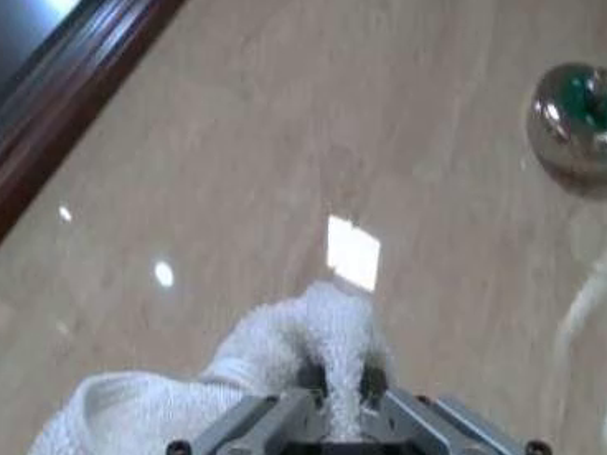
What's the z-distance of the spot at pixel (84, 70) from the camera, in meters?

0.49

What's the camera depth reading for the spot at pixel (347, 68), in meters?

0.52

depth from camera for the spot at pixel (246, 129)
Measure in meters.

0.48

